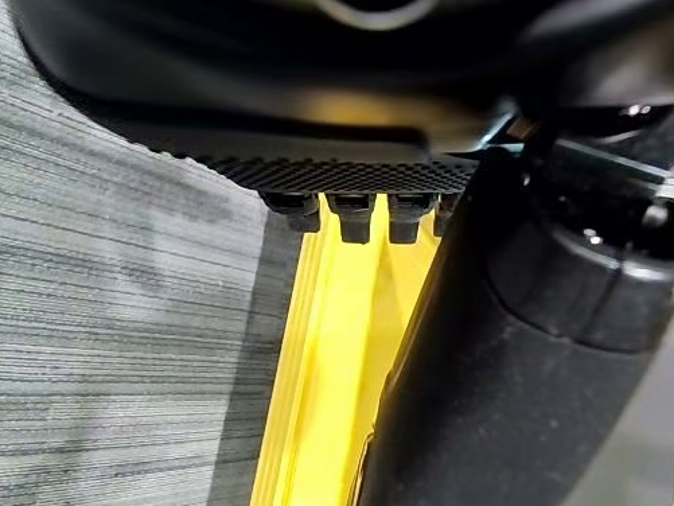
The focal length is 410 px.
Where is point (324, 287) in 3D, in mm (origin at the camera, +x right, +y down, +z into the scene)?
(-13, 39, 468)

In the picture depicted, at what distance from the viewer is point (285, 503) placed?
44.1 cm

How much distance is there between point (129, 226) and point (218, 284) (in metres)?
0.130

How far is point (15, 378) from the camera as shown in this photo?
484 millimetres

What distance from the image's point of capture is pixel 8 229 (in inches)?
18.98

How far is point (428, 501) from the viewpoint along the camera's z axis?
77 mm

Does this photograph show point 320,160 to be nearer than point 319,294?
Yes

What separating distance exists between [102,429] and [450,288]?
23.06 inches

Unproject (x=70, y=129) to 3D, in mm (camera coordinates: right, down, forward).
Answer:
(-300, -140, 511)

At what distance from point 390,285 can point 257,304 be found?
212 millimetres

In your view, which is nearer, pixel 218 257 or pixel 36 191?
pixel 36 191

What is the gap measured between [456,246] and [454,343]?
0.016 m

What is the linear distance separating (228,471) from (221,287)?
0.876 feet

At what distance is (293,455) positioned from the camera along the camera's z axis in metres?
0.445

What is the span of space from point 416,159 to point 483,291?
26mm

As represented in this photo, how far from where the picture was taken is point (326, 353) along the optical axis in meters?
0.471

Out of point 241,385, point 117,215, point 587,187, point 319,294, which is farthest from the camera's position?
point 241,385

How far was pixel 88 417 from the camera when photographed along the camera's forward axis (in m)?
0.519

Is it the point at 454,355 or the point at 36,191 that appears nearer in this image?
the point at 454,355

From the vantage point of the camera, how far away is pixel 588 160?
5.7 centimetres

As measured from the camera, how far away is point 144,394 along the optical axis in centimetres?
54.9

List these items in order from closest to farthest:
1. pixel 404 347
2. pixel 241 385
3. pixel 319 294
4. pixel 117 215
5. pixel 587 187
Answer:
pixel 587 187 < pixel 404 347 < pixel 319 294 < pixel 117 215 < pixel 241 385

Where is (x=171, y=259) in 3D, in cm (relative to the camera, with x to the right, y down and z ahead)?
(-21.3, 0.8, 56.5)
